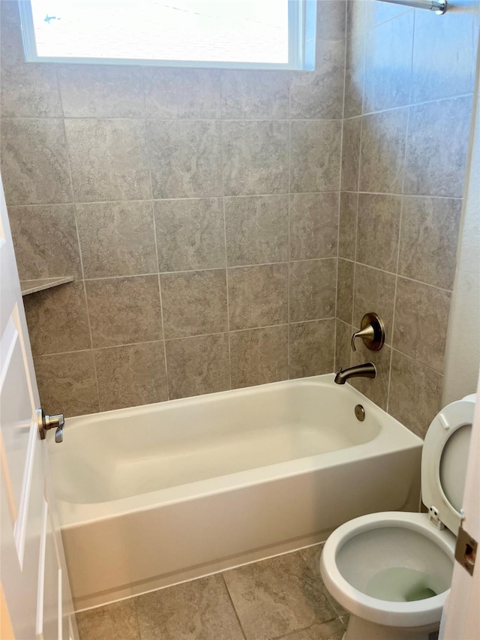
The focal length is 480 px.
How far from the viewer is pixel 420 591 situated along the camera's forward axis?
1.49m

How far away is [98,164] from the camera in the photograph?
77.2 inches

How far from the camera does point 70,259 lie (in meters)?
2.04

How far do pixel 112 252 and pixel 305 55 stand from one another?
1.25 m

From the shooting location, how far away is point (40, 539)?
934 millimetres

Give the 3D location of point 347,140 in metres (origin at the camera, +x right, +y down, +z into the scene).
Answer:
(0.50, -0.83, 2.21)

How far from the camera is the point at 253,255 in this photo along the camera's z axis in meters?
2.27

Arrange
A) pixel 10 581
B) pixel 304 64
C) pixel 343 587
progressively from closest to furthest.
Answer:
pixel 10 581 → pixel 343 587 → pixel 304 64

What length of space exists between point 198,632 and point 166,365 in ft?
3.60

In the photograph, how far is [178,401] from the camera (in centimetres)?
236

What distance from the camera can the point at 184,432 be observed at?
7.75 ft

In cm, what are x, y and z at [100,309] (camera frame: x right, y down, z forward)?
(-62, -5, 213)

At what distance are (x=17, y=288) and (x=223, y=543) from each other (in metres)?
1.25

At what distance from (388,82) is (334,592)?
1793 mm

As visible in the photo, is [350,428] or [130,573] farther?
[350,428]

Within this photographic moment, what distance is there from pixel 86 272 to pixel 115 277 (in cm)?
12

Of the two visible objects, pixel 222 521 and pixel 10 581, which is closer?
pixel 10 581

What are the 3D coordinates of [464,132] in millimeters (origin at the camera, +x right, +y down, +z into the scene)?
(707, -590, 1506)

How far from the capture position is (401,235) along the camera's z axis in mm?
1875

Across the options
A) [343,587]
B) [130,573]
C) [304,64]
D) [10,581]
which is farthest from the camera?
[304,64]

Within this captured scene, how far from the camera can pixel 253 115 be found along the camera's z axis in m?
2.10

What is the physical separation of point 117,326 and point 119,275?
0.76ft

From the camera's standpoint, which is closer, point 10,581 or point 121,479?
point 10,581
